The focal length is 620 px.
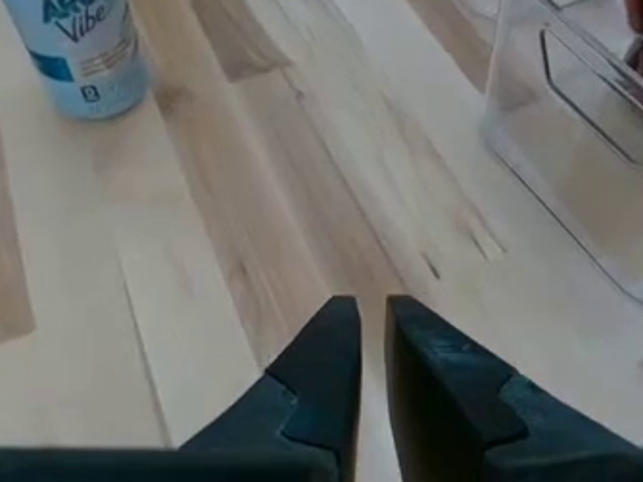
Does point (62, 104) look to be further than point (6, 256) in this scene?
Yes

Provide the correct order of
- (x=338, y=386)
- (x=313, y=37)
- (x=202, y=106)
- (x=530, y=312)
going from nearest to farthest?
1. (x=338, y=386)
2. (x=530, y=312)
3. (x=202, y=106)
4. (x=313, y=37)

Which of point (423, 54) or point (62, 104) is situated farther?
point (423, 54)

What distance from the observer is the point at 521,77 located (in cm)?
36.8

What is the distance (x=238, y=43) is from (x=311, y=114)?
76 millimetres

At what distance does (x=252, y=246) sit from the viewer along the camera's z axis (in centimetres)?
30.6

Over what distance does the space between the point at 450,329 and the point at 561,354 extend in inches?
8.23

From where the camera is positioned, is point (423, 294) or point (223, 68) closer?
point (423, 294)

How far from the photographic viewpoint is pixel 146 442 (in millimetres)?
256

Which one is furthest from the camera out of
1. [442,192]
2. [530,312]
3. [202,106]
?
[202,106]

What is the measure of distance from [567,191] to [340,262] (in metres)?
0.12

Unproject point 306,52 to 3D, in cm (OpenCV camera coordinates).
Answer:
(-0.9, -11.6, 37.8)

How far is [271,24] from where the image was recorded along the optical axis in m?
0.39

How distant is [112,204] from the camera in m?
0.32

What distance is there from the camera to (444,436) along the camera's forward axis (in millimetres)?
78

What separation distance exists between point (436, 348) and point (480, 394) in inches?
0.54

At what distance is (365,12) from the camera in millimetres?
399

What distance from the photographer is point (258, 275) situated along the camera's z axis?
29.7 cm

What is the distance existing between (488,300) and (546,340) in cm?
3.0

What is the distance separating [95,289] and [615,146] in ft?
0.92

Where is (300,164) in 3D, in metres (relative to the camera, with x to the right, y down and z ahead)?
(-0.011, -0.041, 0.333)

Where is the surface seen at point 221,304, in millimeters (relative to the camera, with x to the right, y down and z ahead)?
(-46, 29, 289)

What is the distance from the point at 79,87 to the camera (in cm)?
32.2
